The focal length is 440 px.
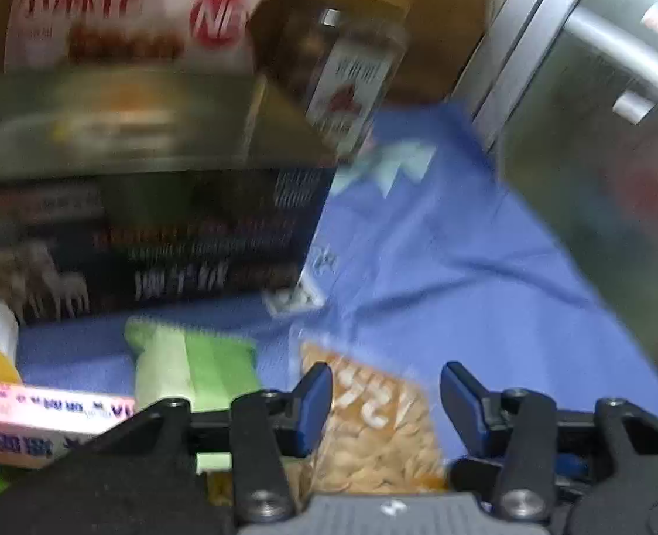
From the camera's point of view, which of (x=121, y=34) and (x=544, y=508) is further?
(x=121, y=34)

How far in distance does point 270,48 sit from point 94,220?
24.7cm

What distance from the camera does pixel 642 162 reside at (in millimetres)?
385

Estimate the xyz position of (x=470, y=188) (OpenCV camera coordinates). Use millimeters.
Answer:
(143, -81, 423)

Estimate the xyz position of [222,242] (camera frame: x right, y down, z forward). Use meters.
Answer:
(-0.051, -0.012, 0.206)

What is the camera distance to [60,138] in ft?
0.525

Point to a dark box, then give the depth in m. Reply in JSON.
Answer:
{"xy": [137, 232], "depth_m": 0.177}

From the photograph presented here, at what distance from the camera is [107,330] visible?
193 millimetres

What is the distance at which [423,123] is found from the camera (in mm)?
491

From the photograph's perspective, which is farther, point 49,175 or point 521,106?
point 521,106

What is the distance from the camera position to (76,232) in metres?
0.161

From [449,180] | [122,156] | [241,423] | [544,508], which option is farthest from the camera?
[449,180]

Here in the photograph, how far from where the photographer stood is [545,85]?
465 mm

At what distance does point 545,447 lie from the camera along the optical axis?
7.1cm

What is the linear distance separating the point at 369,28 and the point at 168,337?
268 mm

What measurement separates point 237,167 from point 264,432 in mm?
125

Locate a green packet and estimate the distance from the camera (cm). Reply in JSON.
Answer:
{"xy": [189, 367], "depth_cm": 16.1}

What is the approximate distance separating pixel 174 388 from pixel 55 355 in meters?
0.075

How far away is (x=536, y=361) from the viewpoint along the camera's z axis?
0.274 metres
